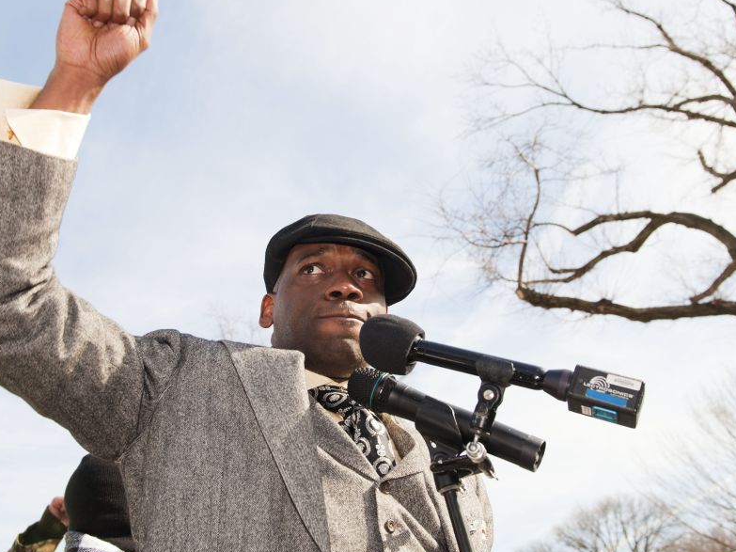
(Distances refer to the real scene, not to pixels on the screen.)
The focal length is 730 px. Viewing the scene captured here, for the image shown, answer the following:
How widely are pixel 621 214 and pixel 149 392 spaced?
9.90 meters

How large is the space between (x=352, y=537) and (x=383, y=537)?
0.09 metres

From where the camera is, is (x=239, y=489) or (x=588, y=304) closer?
(x=239, y=489)

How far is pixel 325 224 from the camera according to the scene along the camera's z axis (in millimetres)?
2607

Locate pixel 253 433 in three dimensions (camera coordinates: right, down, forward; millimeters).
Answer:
(-300, 412, 1932)

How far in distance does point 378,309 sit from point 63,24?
136cm

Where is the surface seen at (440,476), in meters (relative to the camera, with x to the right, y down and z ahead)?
(0.17, 0.47, 1.72)

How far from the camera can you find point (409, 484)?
2.11 metres

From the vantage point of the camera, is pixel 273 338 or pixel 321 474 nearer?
pixel 321 474

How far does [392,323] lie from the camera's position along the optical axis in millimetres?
1979

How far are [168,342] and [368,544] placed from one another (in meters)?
0.80

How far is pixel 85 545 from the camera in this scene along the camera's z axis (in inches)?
122

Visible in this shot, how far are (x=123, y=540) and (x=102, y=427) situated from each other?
63.2 inches

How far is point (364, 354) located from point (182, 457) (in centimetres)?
53

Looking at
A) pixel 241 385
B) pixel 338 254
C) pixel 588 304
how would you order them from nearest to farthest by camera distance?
1. pixel 241 385
2. pixel 338 254
3. pixel 588 304

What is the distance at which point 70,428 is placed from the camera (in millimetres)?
1812

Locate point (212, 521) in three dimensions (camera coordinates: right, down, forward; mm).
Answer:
(-373, 591, 1772)

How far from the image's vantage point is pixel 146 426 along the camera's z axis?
1.95m

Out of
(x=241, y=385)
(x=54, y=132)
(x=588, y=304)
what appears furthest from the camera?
(x=588, y=304)

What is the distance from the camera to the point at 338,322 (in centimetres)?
249

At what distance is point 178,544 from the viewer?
173 cm

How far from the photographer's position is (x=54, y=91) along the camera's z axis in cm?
175

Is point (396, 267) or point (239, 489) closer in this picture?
point (239, 489)
